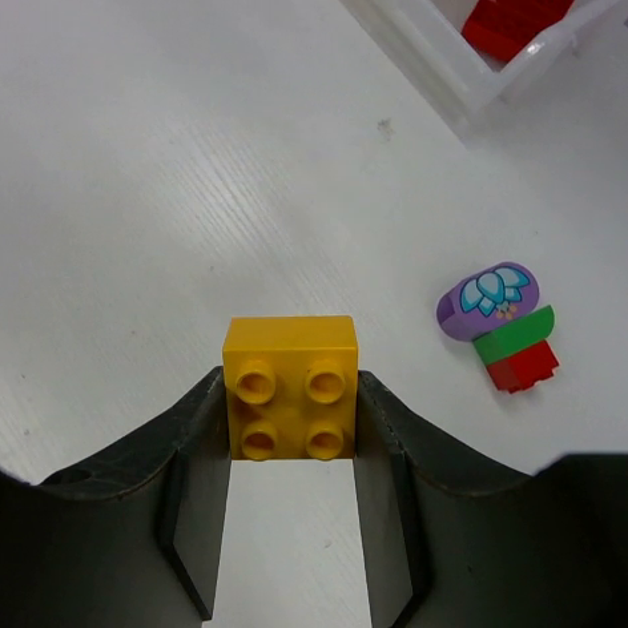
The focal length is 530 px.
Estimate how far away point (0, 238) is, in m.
0.354
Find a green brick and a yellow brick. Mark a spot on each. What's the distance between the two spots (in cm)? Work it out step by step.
Green brick: pixel (515, 335), depth: about 33.6 cm
Yellow brick: pixel (290, 367), depth: about 12.0 cm
Gap across the image: about 14.5 cm
Depth gap = 33.6 - 12.0 = 21.6 cm
Total distance = sqrt(gap across the image^2 + depth gap^2) = sqrt(14.5^2 + 21.6^2) = 26.0 cm
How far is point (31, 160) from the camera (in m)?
0.372
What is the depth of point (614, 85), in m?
0.442
